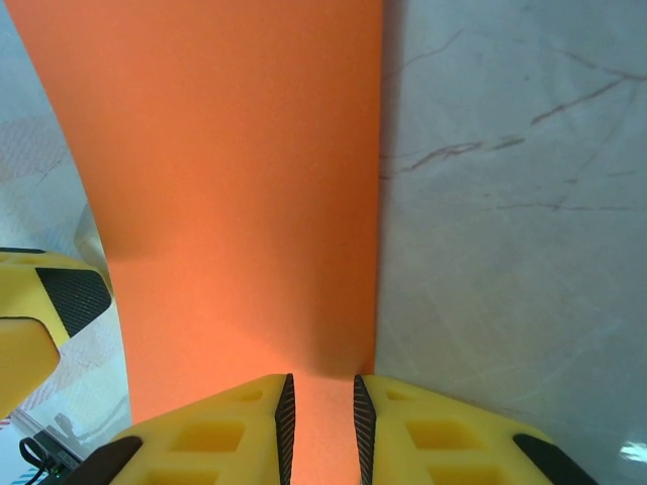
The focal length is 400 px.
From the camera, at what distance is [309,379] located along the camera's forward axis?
100 millimetres

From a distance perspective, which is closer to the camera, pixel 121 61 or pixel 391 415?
pixel 391 415

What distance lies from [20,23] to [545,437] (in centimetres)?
15.8

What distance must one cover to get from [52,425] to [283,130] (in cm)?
48.1

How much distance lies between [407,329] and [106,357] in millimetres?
177

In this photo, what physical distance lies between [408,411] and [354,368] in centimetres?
2.1

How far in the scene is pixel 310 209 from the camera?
0.078 meters

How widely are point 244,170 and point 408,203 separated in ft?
0.120

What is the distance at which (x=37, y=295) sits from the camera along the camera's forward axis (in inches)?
5.59

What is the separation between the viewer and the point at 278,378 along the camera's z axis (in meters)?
0.085

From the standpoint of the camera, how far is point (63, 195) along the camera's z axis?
145 millimetres

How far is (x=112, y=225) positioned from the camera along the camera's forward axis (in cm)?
12.6

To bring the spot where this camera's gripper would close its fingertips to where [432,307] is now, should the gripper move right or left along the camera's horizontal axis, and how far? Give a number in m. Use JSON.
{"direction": "right", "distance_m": 0.019}

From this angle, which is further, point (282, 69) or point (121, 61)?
point (121, 61)

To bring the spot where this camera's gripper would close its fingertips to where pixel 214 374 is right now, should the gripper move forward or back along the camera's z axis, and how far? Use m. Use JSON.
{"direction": "forward", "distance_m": 0.033}

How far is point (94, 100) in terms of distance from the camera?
10.5 centimetres

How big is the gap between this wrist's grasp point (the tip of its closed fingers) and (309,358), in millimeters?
9

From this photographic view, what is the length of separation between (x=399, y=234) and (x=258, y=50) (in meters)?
0.041

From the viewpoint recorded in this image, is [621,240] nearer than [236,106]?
Yes

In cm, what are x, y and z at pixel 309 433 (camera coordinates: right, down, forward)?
(-0.2, 5.3, 11.0)

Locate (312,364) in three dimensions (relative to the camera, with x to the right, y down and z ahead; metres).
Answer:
(-0.001, 0.029, 0.097)

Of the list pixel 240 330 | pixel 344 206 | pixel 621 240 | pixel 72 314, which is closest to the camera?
pixel 621 240

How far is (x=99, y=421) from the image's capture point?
0.272m

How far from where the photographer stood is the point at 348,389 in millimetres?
94

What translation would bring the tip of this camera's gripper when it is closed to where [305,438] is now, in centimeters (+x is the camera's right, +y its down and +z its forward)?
(-0.5, 2.0, 1.9)

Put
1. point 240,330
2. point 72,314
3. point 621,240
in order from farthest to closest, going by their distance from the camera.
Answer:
point 72,314 > point 240,330 > point 621,240

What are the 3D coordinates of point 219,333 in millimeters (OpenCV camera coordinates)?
(-29, 26, 115)
